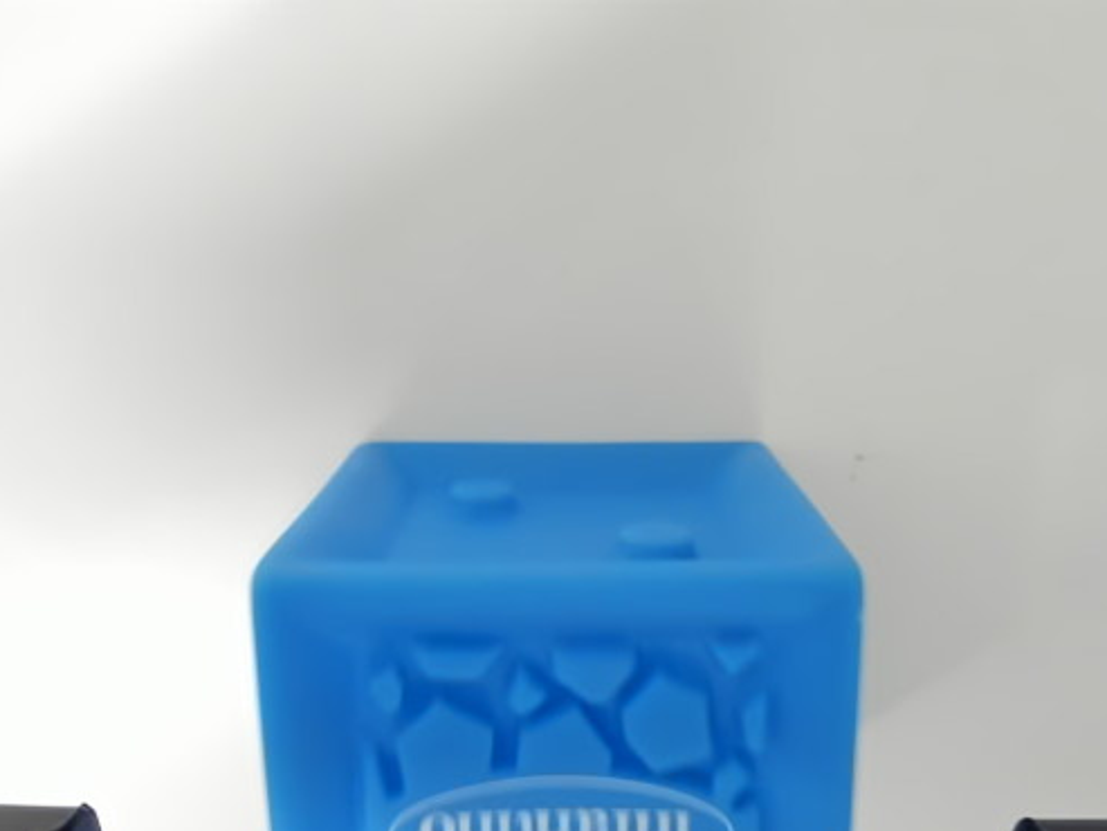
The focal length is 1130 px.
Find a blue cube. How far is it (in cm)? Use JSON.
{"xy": [557, 668], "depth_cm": 10.3}
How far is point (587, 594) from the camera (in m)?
0.10
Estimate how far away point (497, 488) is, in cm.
13.4
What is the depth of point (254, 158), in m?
0.14
